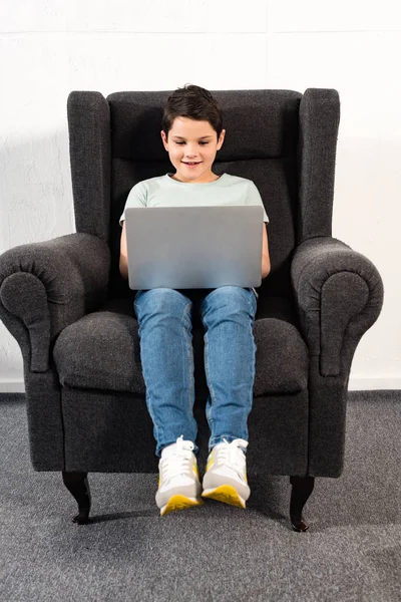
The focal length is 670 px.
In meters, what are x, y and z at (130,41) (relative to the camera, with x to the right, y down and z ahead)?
(-0.24, -0.89, 2.28)

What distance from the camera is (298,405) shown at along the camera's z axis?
1503 millimetres

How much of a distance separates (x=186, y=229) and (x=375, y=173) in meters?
1.17

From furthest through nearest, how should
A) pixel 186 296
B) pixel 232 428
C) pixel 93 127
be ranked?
pixel 93 127
pixel 186 296
pixel 232 428

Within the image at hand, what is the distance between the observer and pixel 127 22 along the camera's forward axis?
2270 millimetres

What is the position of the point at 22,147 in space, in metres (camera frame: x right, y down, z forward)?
(-0.63, -0.54, 2.37)

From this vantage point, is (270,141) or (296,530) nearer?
(296,530)

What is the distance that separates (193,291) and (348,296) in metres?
0.41

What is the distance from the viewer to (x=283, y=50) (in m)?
2.29

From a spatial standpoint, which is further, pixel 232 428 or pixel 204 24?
pixel 204 24

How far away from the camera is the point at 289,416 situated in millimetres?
1507

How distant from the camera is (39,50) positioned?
2.29 metres

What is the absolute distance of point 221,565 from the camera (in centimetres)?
144

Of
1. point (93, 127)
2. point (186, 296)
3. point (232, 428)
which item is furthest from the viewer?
point (93, 127)

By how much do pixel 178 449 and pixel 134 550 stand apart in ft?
1.10

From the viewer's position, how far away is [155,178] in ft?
6.37

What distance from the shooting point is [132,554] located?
4.91 ft

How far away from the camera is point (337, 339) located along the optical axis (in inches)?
58.7

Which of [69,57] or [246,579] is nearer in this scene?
[246,579]

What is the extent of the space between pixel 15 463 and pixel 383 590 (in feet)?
3.66

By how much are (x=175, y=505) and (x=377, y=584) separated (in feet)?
1.50

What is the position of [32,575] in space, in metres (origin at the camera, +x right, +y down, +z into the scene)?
(-0.36, 0.58, 1.41)

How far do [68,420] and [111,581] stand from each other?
1.19 feet
